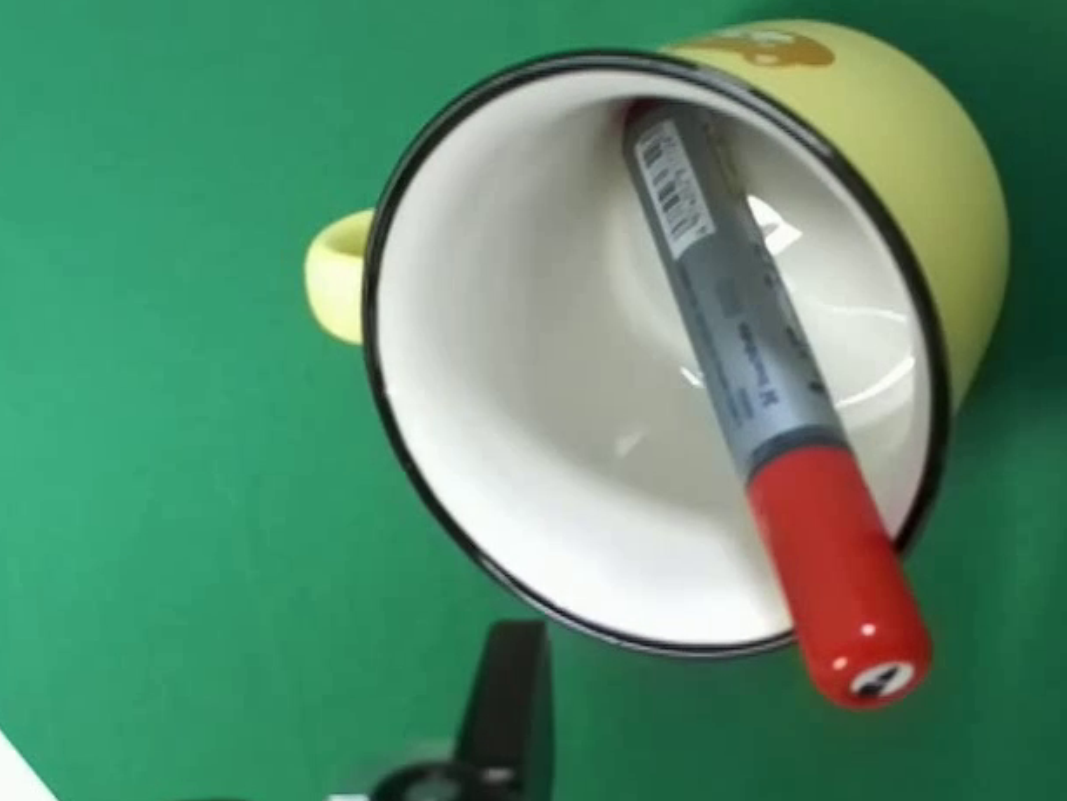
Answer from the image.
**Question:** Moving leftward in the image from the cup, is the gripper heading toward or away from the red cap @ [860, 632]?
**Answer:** away from

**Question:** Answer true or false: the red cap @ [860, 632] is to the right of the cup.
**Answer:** true

